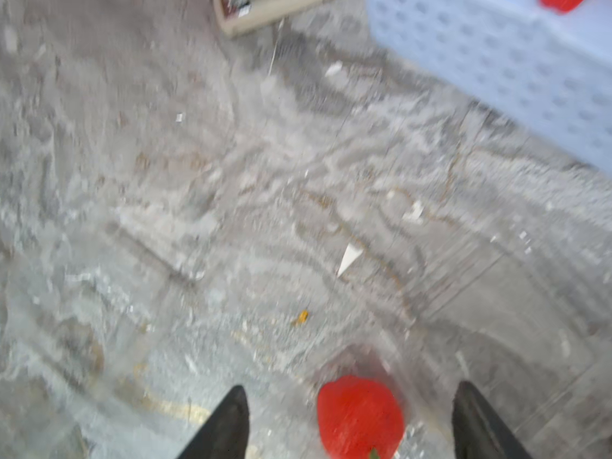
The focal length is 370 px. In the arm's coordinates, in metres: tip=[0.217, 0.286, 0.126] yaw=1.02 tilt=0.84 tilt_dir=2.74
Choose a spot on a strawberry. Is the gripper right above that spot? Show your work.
Strawberry: at (358, 417)
Where the gripper would land: (391, 374)
Gap right in the image: about -0.013 m
Gap up in the image: about -0.016 m
Image right, in the arm's axes = (cos(yaw), sin(yaw)) = (cos(1.02), sin(1.02)) = (0.523, 0.852)
Image up, in the arm's axes = (-sin(yaw), cos(yaw)) = (-0.852, 0.523)
Move = gap right * image right + gap up * image up = -0.013 * (0.523, 0.852) + (-0.016) * (-0.852, 0.523) = (0.007, -0.019) m
New position = tip + move = (0.217, 0.286) + (0.007, -0.019) = (0.224, 0.267) m
Distance to move = sqrt(0.007^2 + (-0.019)^2) = 0.02025 m
Lined up (within 0.02 m)? 0.02025 >= 0.02, so no
